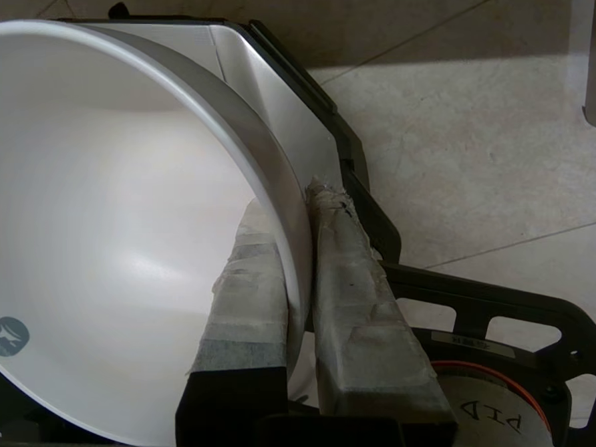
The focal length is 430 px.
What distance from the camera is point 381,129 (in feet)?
2.112

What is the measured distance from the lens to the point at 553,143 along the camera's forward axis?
1.952 ft

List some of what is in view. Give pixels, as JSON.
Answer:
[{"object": "dish", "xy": [85, 215]}]

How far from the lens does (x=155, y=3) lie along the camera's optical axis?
2.133 ft

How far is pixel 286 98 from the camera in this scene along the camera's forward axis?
0.422m

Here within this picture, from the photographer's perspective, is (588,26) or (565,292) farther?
(565,292)

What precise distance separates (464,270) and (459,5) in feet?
1.252

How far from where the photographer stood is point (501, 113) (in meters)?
0.596

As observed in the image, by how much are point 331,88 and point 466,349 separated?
490mm

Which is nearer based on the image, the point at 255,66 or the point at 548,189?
the point at 255,66

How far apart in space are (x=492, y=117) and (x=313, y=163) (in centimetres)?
30.1

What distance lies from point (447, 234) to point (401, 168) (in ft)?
0.414

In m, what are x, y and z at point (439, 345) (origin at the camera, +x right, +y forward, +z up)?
(0.075, 0.235, -0.065)

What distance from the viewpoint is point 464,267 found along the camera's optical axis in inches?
27.34

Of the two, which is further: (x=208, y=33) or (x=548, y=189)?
(x=548, y=189)

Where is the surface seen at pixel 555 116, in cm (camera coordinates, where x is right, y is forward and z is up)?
(33.1, 58.1, 13.8)

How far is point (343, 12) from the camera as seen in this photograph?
23.38 inches

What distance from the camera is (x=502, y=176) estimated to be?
62.6 centimetres
